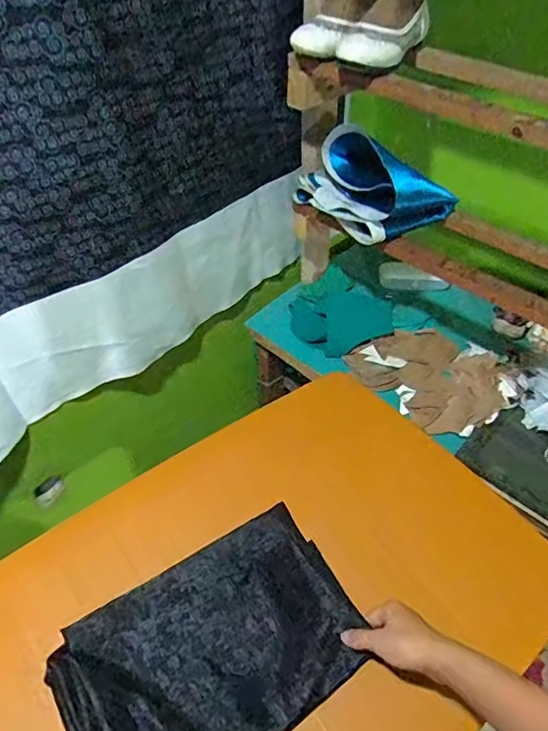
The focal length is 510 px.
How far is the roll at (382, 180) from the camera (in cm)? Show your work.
Opposite edges: (325, 138), (446, 218)
Physical span ≈ 25.6 cm
Apparent span = √((446 − 325)² + (218 − 138)²) = 145 px
Depth = focal length × physical span ÷ apparent span = 510 × 25.6 ÷ 145 = 90.0 cm
